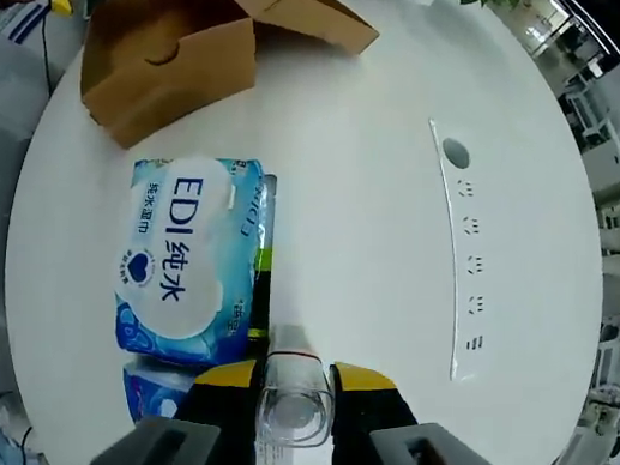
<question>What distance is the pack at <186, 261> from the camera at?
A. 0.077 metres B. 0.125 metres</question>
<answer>B. 0.125 metres</answer>
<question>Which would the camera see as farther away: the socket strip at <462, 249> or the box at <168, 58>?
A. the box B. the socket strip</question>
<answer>B. the socket strip</answer>
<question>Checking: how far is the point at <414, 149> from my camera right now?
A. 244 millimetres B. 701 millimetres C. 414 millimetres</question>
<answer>A. 244 millimetres</answer>
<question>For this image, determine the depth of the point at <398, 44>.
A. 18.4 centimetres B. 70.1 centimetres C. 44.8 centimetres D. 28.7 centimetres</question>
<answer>D. 28.7 centimetres</answer>
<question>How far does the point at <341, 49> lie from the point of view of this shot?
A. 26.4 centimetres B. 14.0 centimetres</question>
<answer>A. 26.4 centimetres</answer>
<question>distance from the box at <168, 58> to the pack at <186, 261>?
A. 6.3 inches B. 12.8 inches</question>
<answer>A. 6.3 inches</answer>
